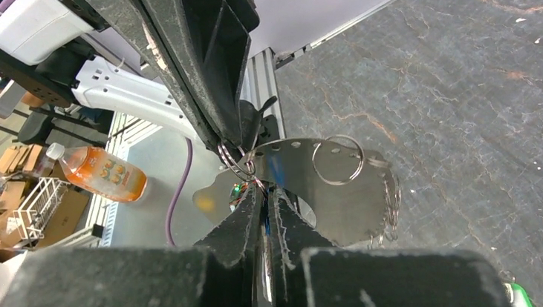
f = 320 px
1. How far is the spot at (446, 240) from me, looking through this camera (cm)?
36.7 centimeters
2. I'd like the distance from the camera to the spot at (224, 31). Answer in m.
0.168 meters
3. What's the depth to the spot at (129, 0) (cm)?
13.1 centimeters
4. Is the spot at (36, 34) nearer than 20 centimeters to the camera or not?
no
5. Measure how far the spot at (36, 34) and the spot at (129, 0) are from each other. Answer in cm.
29.7 centimeters
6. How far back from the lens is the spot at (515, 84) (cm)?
40.8 centimeters
